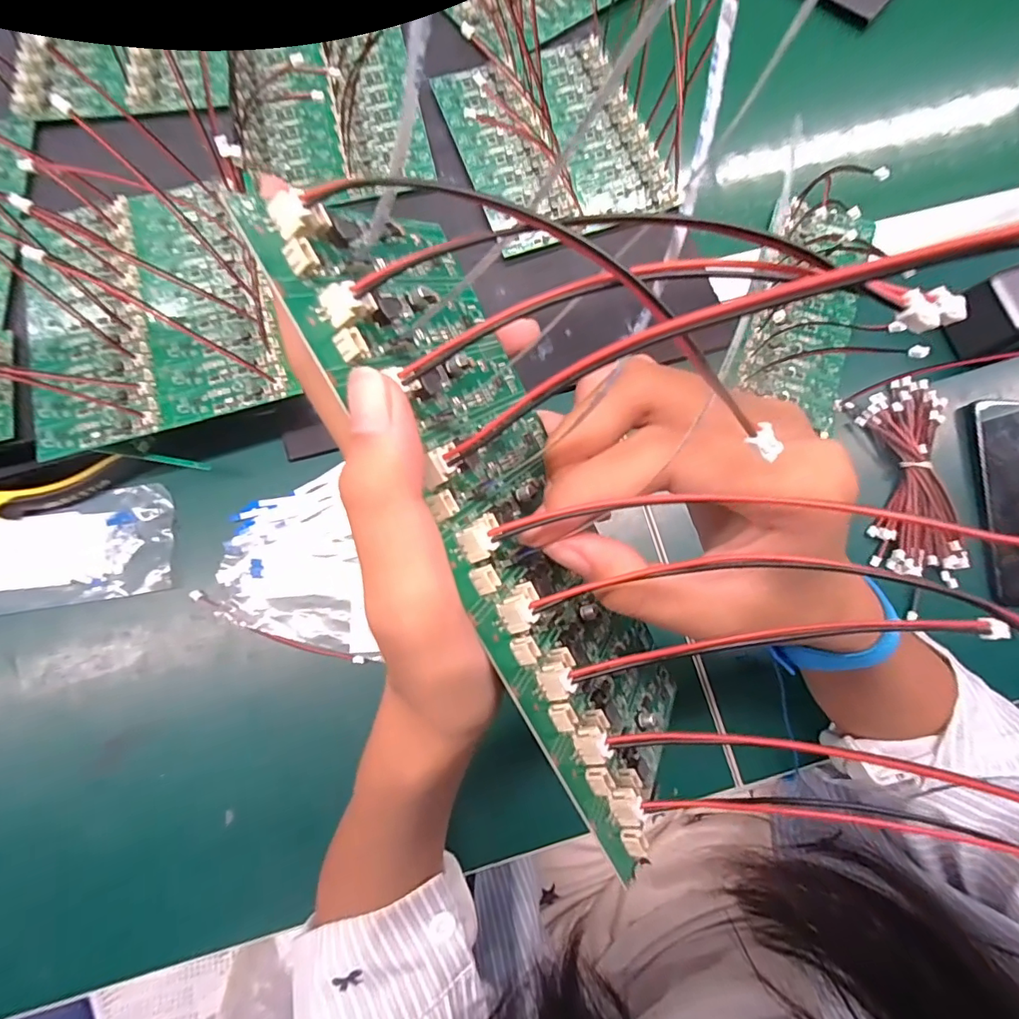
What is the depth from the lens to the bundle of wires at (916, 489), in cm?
37.2
